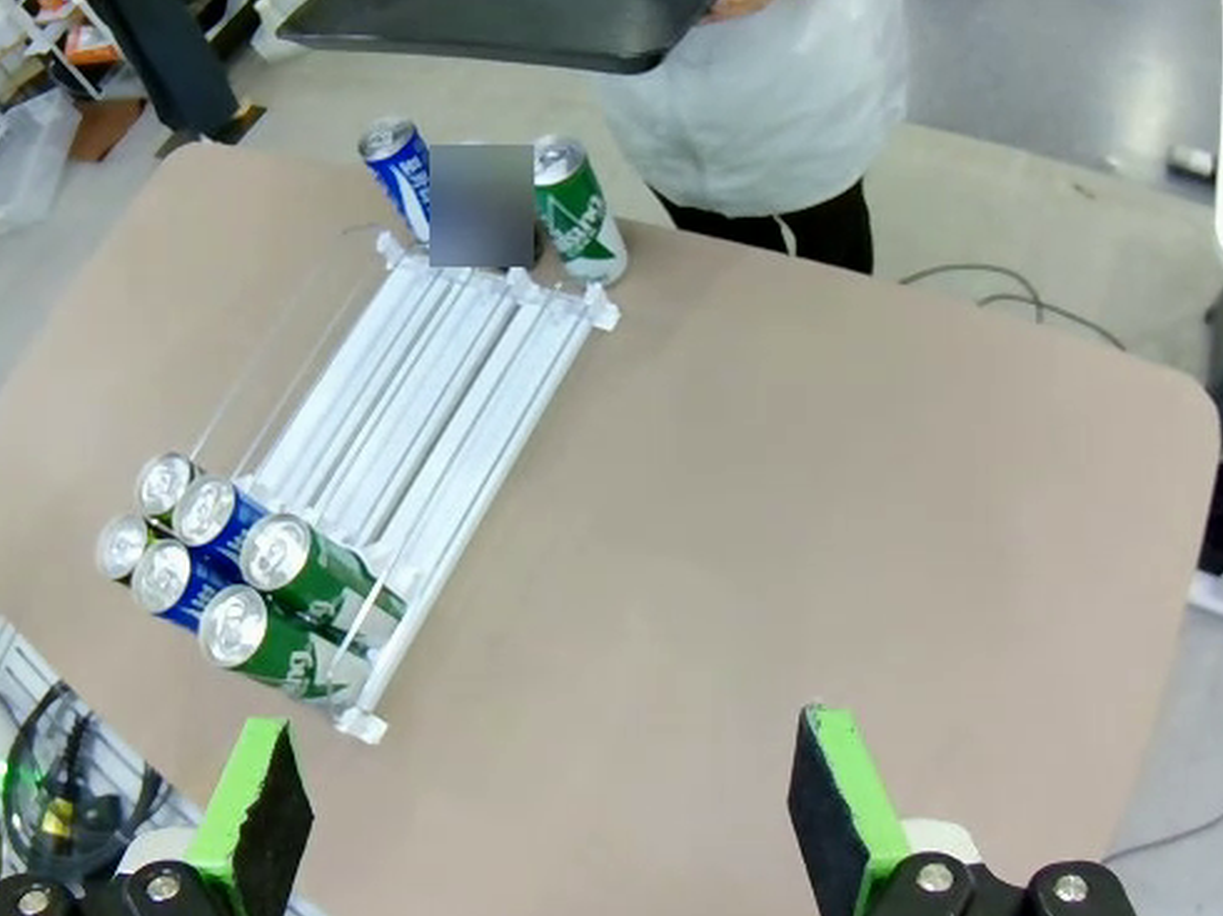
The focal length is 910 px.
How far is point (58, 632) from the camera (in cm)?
75.8
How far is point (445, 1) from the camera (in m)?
0.668
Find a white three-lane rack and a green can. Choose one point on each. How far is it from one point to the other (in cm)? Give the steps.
White three-lane rack: pixel (393, 448), depth ~ 71.6 cm
Green can: pixel (575, 210), depth ~ 65.5 cm
Gap across the image ~ 22.7 cm
Depth gap = 71.6 - 65.5 = 6.1 cm
Distance = sqrt(gap across the image**2 + depth gap**2) = sqrt(22.7**2 + 6.1**2) = 23.5 cm
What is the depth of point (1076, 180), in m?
1.662
